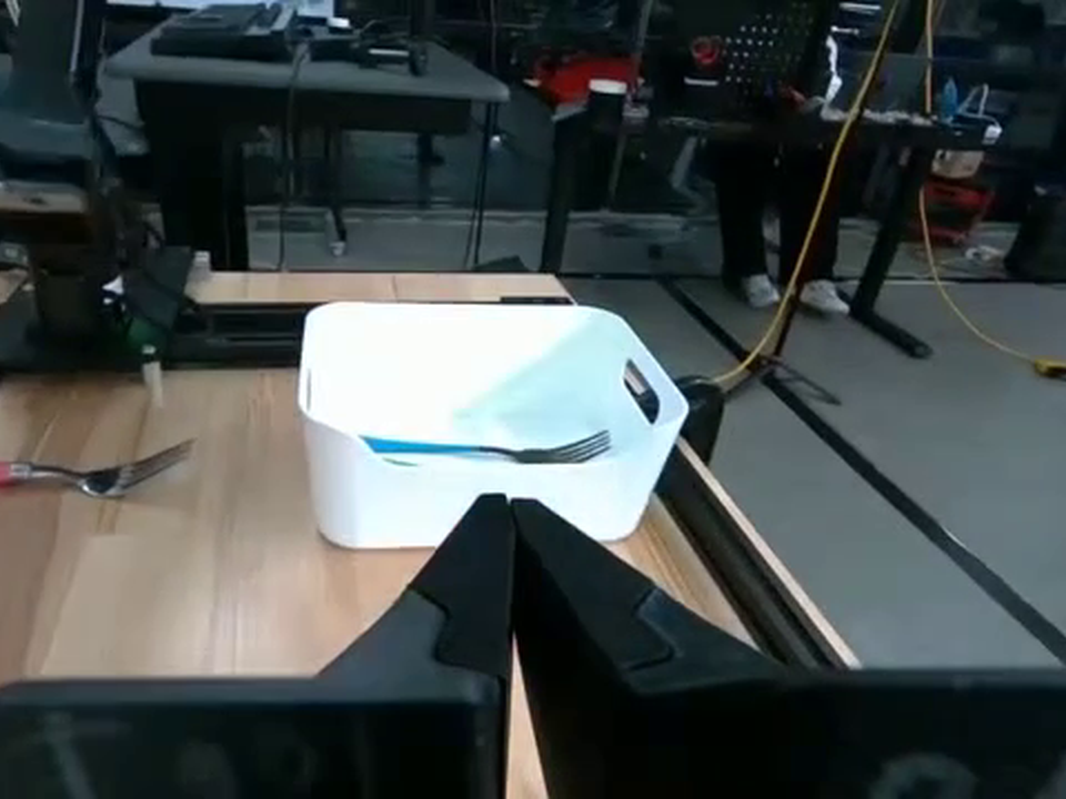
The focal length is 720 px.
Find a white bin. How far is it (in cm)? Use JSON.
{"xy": [503, 376], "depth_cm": 47.4}
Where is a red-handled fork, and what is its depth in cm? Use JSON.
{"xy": [112, 480], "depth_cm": 40.1}
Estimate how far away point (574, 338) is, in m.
0.465
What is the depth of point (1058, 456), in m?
2.164
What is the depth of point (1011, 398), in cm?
246.3
